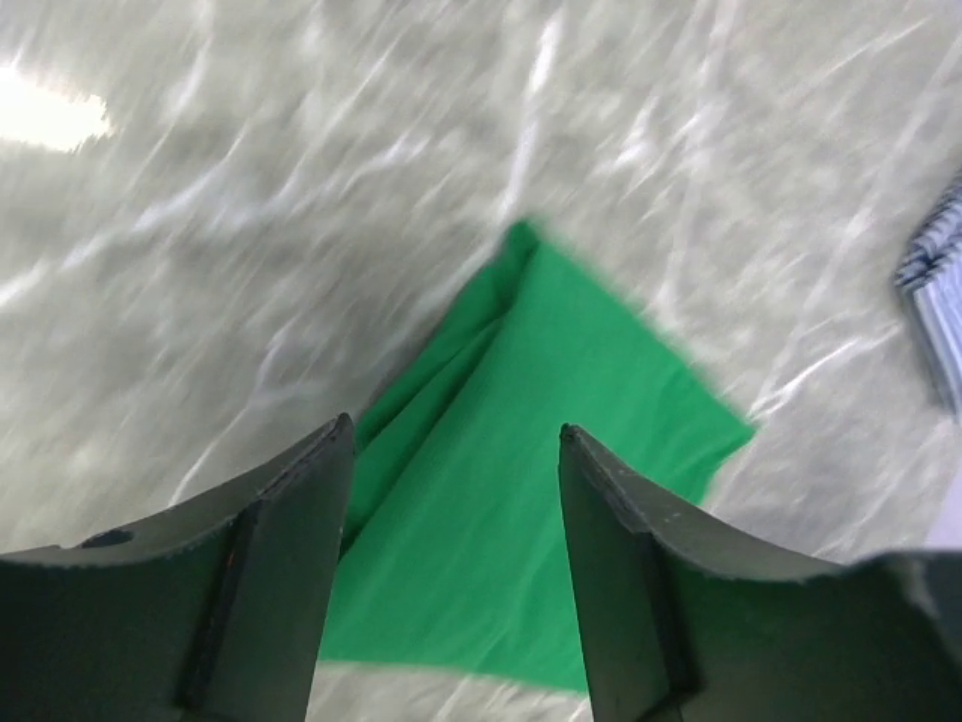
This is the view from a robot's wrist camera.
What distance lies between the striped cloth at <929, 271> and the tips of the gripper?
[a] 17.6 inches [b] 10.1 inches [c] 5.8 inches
[a] 17.6 inches
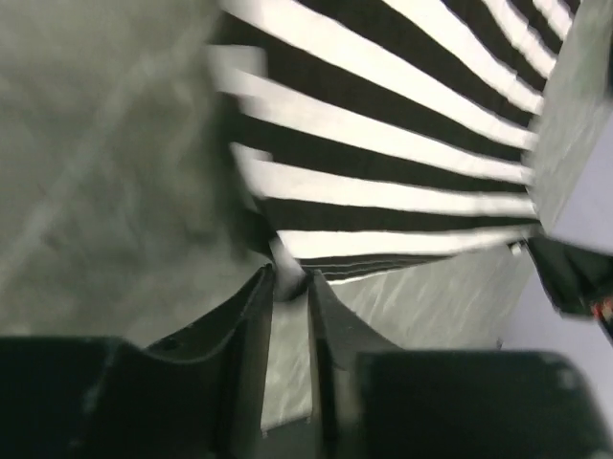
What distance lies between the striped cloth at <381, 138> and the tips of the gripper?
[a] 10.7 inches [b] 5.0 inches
[b] 5.0 inches
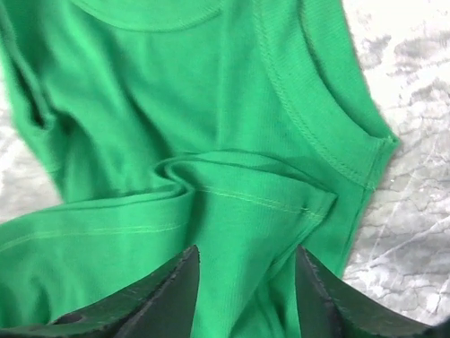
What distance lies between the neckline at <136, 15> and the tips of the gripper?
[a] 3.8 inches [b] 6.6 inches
[b] 6.6 inches
